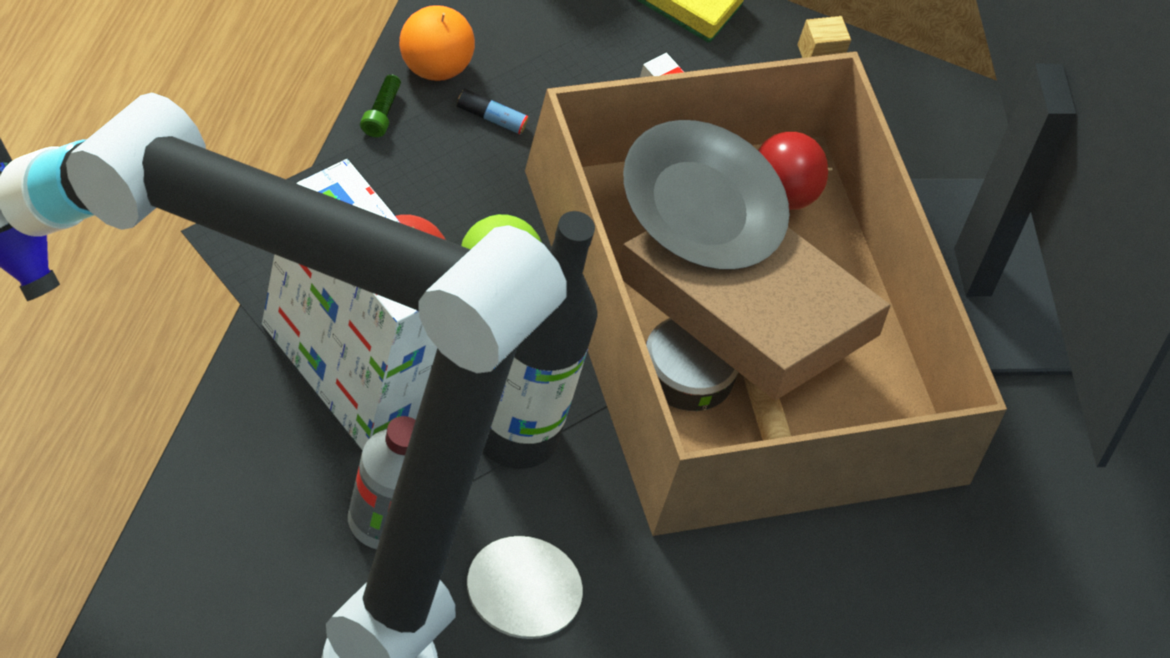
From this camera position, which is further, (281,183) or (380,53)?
(380,53)

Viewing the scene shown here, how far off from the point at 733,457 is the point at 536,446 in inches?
7.01

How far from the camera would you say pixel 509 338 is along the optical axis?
8.102 feet

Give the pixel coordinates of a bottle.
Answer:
(547, 361)

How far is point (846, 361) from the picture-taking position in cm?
321.5

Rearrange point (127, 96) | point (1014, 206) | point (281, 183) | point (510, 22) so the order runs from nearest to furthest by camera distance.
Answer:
1. point (281, 183)
2. point (1014, 206)
3. point (510, 22)
4. point (127, 96)

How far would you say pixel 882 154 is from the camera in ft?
10.620

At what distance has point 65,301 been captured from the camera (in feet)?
13.607

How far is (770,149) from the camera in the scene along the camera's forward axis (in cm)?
324.0

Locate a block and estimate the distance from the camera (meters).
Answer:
(824, 37), 3.391 meters

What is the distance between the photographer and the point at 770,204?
3189 millimetres

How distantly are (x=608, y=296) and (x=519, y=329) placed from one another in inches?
24.67

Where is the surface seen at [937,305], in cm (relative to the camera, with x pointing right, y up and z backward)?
(31.2, 2.1, -316.5)

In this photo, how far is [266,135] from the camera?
434.1 cm

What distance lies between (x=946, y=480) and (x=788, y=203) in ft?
0.977

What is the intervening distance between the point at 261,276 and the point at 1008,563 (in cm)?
70.3

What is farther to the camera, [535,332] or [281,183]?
[535,332]

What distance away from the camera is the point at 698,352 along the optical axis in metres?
3.148

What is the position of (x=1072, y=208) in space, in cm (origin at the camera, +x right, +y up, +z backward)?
(42.0, 10.4, -307.9)
